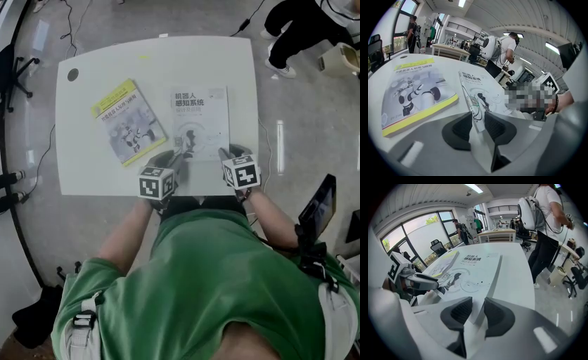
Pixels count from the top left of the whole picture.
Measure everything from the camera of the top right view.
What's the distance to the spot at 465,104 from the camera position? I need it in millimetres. 131 mm
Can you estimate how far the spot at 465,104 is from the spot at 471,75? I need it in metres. 0.188 m
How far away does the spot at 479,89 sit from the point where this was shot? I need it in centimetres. 21.0 cm
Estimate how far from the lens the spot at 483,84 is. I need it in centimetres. 25.6 cm
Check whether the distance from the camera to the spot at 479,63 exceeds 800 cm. No
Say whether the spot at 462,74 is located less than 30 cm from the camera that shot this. Yes
